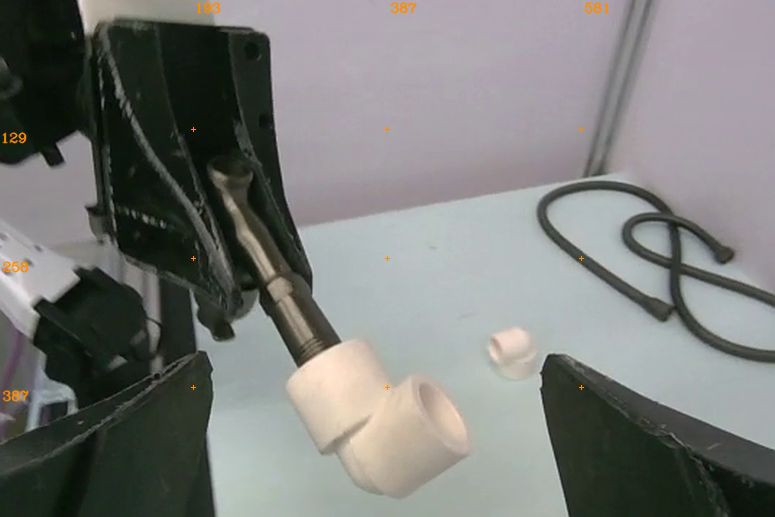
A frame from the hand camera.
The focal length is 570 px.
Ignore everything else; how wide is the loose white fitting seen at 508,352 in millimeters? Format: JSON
{"answer_mm": 47}
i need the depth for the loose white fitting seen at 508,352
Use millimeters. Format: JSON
{"answer_mm": 567}
